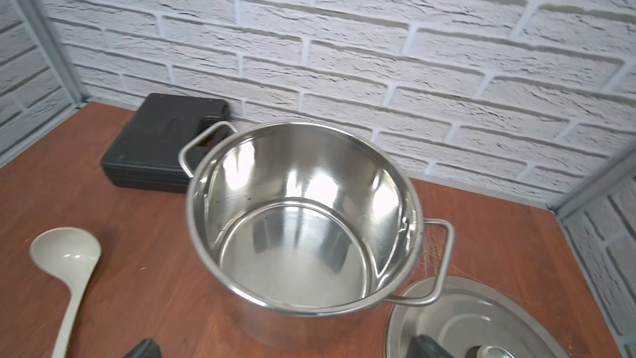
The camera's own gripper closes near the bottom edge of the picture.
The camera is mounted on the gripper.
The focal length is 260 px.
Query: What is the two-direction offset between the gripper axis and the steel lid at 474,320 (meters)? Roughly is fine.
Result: right by 0.27 meters / down by 0.23 meters
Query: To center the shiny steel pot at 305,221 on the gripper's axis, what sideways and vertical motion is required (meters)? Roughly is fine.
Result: right by 0.02 meters / down by 0.14 meters
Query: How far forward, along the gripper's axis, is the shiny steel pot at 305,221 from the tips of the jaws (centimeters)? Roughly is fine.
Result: 33 centimeters
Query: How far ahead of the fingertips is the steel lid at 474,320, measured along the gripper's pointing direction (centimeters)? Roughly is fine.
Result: 21 centimeters
